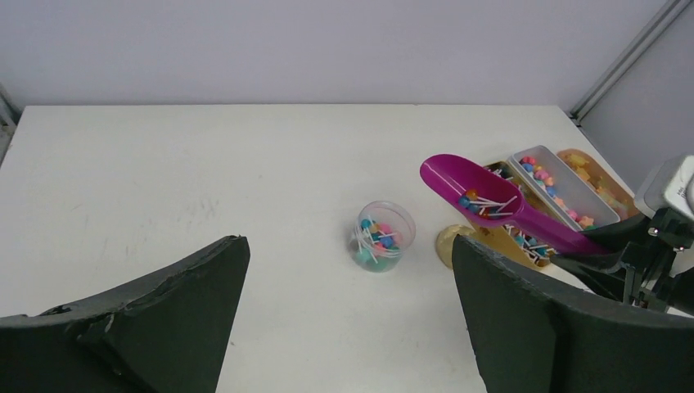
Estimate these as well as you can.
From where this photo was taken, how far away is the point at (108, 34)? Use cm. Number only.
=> 51.4
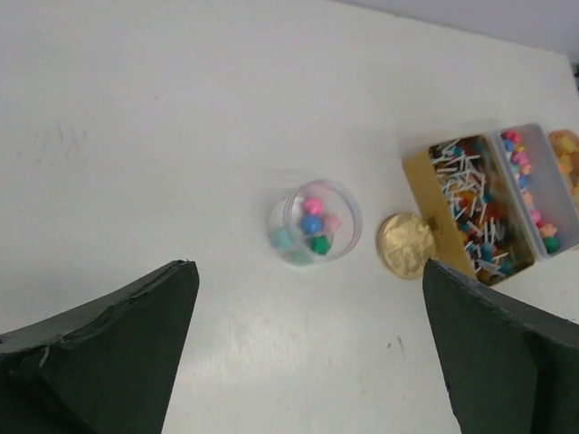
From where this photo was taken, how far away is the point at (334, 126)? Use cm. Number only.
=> 49.7
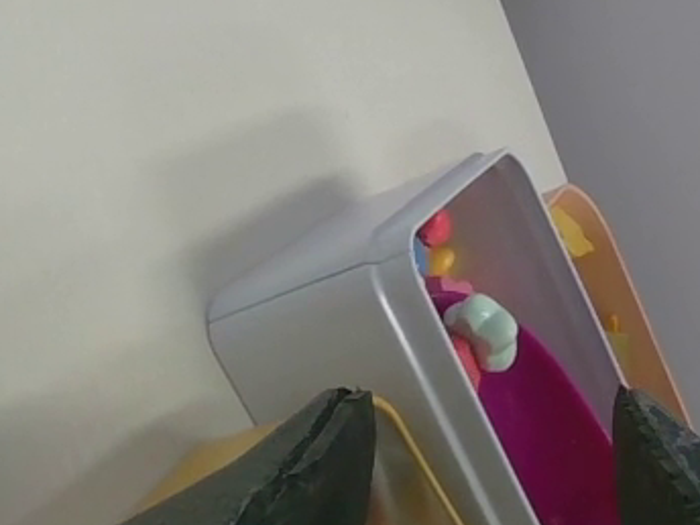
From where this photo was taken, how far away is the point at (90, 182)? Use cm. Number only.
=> 21.7
